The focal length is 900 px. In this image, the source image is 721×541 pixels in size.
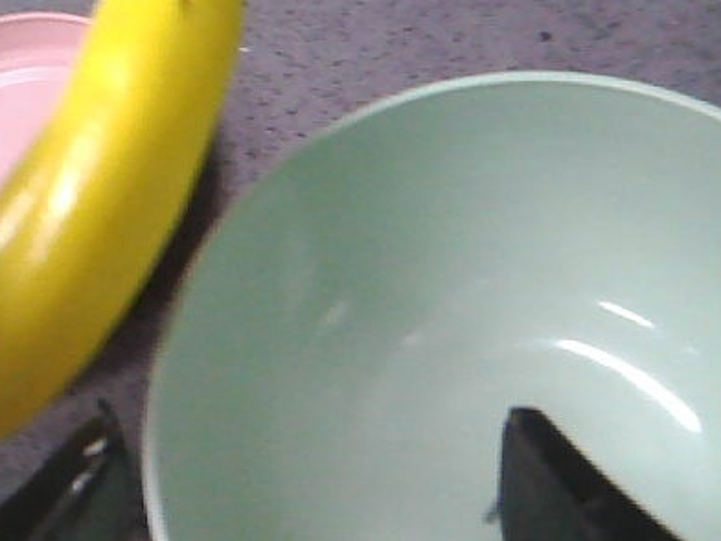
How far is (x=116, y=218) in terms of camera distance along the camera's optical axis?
0.719 ft

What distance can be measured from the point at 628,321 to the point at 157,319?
183 millimetres

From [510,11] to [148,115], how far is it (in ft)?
0.797

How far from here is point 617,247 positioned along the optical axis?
299 millimetres

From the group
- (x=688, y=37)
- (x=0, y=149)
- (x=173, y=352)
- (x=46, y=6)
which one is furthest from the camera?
(x=46, y=6)

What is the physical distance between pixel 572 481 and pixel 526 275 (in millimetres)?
223

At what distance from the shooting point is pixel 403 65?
410mm

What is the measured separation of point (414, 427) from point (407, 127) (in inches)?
4.04

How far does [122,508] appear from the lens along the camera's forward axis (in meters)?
0.110

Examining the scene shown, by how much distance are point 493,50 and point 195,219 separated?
0.500 feet

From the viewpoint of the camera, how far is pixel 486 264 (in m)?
0.314

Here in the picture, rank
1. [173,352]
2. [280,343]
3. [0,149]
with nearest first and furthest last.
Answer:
[173,352]
[280,343]
[0,149]

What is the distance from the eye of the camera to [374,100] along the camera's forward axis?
40.4 cm

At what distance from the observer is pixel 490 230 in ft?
1.008

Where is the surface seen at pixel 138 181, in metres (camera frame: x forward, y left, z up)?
(0.220, 0.055, 0.022)

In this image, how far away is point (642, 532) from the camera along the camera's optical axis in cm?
8.7

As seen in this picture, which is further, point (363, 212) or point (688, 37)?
point (688, 37)

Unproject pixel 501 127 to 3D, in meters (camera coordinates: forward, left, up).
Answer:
(0.280, -0.043, 0.044)

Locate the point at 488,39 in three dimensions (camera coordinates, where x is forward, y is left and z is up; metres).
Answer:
(0.407, -0.058, 0.104)

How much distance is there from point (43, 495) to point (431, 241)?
224 millimetres

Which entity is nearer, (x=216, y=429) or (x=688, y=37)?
(x=216, y=429)

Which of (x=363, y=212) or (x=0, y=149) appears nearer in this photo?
(x=363, y=212)

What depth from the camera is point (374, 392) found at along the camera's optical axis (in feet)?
1.020
